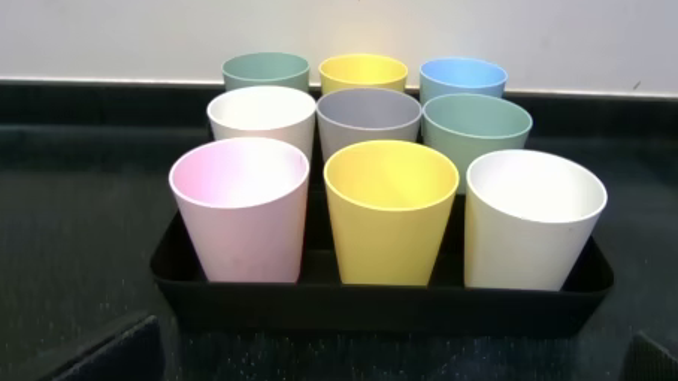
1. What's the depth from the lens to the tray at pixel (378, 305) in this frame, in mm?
268
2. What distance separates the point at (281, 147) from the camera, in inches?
11.5
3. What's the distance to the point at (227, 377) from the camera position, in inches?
10.2
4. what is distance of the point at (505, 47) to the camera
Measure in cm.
48.7
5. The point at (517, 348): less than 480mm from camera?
Yes
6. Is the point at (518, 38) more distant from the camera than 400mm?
Yes
